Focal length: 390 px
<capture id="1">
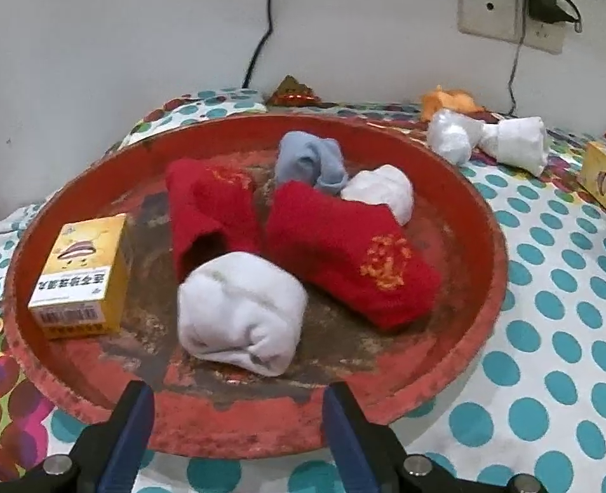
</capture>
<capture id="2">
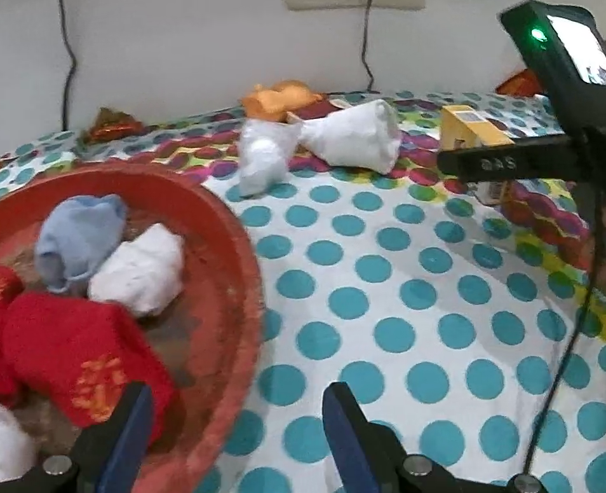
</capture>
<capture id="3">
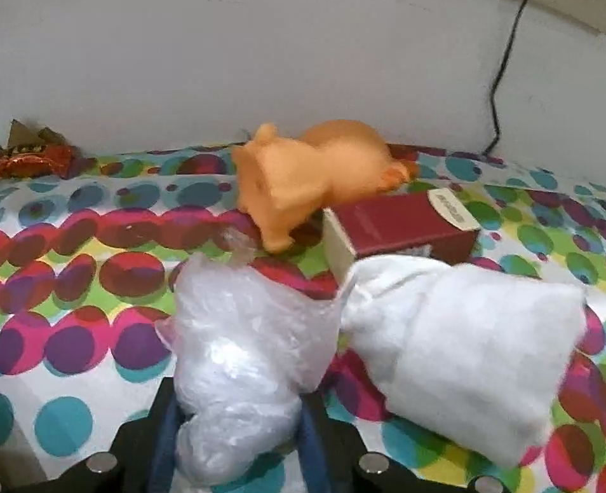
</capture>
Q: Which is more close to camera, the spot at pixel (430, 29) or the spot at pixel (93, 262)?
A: the spot at pixel (93, 262)
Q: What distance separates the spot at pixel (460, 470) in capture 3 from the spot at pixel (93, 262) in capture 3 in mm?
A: approx. 176 millimetres
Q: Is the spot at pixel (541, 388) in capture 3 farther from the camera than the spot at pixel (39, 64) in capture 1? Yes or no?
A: no
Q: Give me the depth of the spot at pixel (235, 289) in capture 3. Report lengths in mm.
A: approx. 100 millimetres
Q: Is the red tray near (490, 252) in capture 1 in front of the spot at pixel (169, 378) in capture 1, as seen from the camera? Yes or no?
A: no
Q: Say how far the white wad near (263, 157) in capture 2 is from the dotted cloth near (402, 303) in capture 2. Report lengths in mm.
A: approx. 152 millimetres
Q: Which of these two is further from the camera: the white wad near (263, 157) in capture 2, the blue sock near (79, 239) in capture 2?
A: the white wad
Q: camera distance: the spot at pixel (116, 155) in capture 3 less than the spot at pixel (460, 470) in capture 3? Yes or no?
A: no
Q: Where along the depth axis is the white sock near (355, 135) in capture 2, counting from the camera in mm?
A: approx. 304 millimetres
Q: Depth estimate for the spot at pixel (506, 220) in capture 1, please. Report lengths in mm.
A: approx. 297 millimetres
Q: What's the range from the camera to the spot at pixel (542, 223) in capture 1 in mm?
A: approx. 297 millimetres
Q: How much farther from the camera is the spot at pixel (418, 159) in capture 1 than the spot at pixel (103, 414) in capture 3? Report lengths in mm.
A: 194 millimetres
